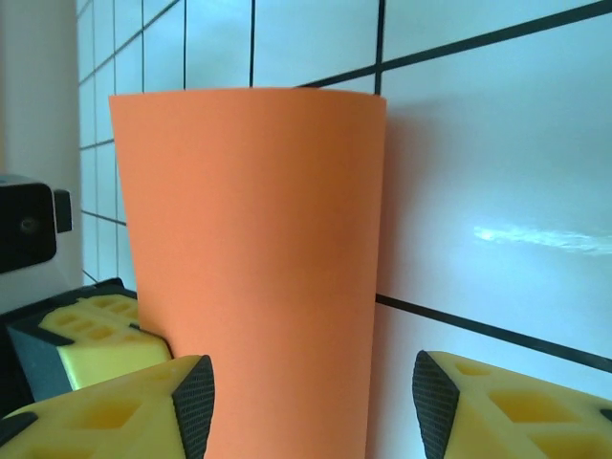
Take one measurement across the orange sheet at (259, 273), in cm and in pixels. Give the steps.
True span ≈ 9.4 cm
Edge pixels: (136, 273), (377, 273)
Span in pixels = 377 − 136 = 241 px
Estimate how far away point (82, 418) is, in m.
0.065
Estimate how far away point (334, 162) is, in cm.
11.6
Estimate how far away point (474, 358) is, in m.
0.136
